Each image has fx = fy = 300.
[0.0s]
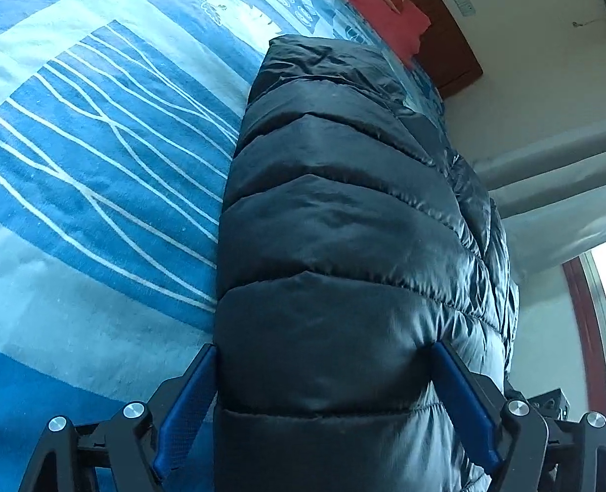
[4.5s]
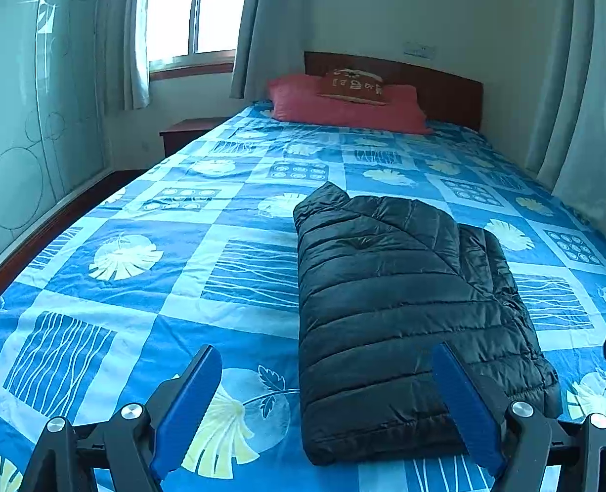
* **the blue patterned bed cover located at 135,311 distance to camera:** 35 centimeters
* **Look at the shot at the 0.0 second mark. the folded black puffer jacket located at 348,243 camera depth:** 11 centimeters
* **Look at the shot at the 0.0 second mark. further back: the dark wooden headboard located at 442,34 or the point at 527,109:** the dark wooden headboard located at 442,34
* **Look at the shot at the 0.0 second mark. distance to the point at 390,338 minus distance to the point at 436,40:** -116 centimeters
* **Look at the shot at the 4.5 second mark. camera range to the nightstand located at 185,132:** 165 centimeters
